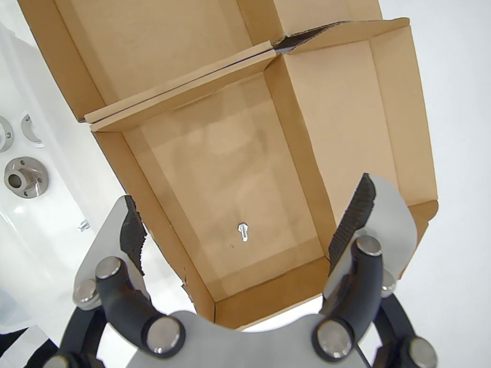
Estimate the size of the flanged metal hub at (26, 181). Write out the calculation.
Real span ≈ 5.5 cm
Opposite edges: (26, 156), (26, 198)
Span in the image = 198 - 156 = 42 px
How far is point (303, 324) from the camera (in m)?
0.06
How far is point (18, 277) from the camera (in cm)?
32.6
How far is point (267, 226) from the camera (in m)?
0.35
